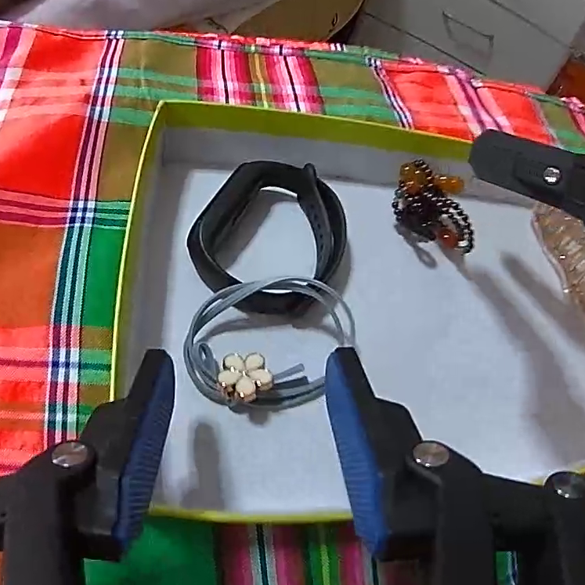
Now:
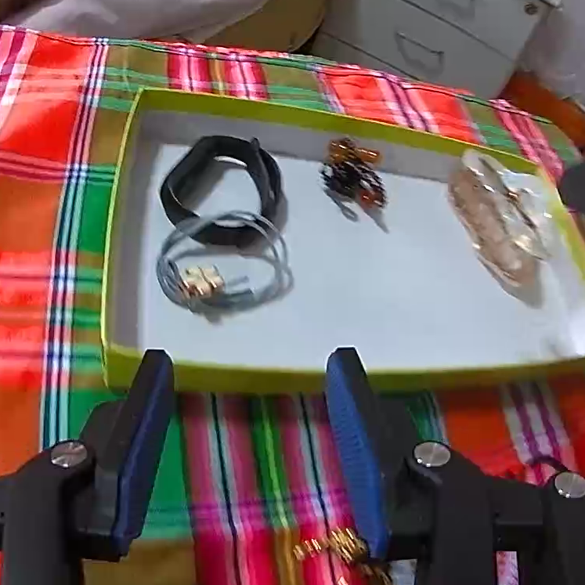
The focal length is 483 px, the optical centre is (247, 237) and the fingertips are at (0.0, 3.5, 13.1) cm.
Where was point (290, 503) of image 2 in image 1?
out of view
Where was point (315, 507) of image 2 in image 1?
out of view
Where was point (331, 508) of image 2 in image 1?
out of view
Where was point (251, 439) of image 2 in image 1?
[304, 569]
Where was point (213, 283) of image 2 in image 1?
[259, 381]
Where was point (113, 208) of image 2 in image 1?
[125, 263]
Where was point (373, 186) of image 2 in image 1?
[456, 223]
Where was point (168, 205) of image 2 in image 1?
[198, 260]
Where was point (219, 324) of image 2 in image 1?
[265, 423]
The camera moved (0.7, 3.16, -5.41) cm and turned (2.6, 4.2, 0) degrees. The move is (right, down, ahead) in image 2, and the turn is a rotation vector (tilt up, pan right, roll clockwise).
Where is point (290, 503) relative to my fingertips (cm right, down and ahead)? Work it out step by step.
Same point in image 1: out of view, so can't triangulate
Estimated depth ≈ 16.2 cm
Right of the camera ≈ 1.6 cm
Down from the camera ≈ 10.0 cm
Offset = (right, down, depth) - fingertips = (1.6, 10.0, 16.2) - (0.0, 3.5, 13.1) = (1.6, 6.5, 3.1) cm
If I closed now, would that point be between the fingertips? no
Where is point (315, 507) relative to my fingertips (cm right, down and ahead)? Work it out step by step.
Same point in image 1: out of view, so can't triangulate
Estimated depth ≈ 16.2 cm
Right of the camera ≈ 2.6 cm
Down from the camera ≈ 10.3 cm
Offset = (right, down, depth) - fingertips = (2.6, 10.3, 16.2) - (0.0, 3.5, 13.1) = (2.6, 6.8, 3.1) cm
If I closed now, would that point be between the fingertips? no
